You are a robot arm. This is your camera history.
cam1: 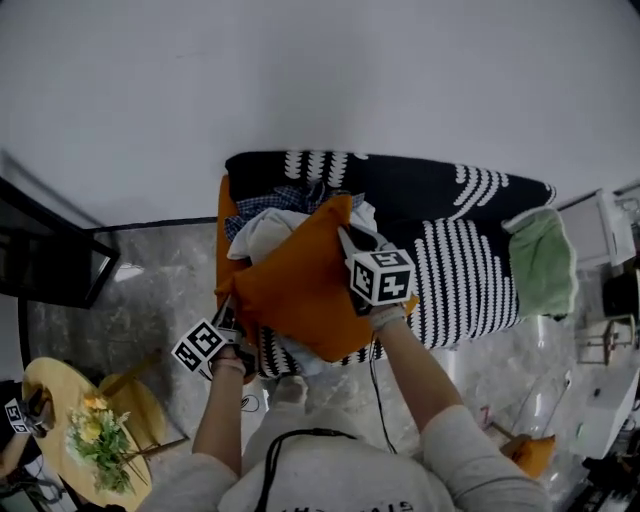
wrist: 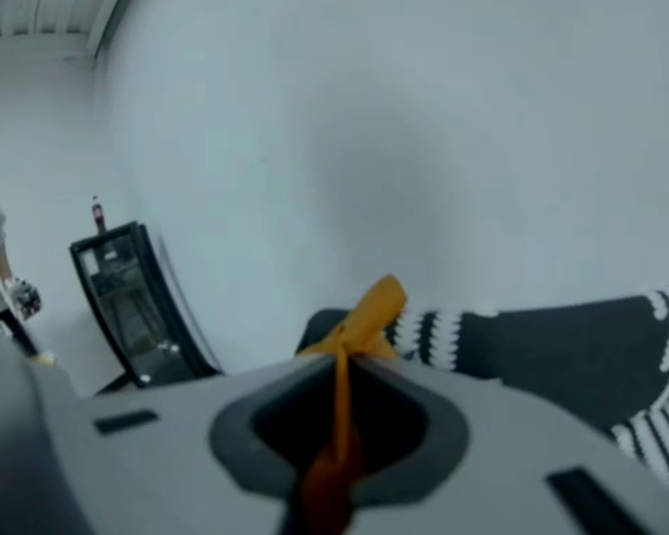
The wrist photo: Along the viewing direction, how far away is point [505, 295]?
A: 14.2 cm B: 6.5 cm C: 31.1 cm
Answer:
C
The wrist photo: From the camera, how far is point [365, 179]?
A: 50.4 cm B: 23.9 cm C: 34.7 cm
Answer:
C
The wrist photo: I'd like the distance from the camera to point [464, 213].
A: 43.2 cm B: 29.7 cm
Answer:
B
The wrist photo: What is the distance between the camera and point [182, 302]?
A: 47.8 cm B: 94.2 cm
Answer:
B
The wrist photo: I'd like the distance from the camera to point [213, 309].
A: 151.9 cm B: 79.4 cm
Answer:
B
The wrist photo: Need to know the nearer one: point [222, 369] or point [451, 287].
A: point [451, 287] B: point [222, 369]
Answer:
A
